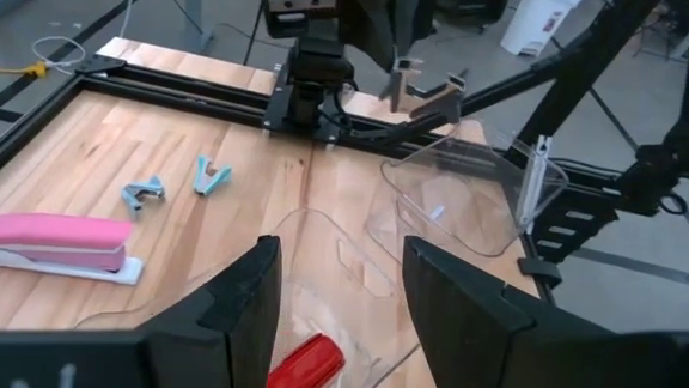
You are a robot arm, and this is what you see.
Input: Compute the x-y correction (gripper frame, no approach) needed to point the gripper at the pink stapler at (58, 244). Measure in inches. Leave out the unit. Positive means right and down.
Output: (-9.9, 4.7)
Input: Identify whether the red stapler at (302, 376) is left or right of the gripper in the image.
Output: left
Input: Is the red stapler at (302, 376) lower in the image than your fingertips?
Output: yes
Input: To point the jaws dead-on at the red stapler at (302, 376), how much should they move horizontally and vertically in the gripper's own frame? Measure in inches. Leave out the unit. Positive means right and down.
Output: (-0.7, 8.3)
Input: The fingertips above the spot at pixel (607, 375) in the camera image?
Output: yes
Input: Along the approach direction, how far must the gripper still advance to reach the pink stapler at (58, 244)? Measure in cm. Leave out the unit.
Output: 23.1
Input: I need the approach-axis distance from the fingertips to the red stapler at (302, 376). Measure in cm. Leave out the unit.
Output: 16.3
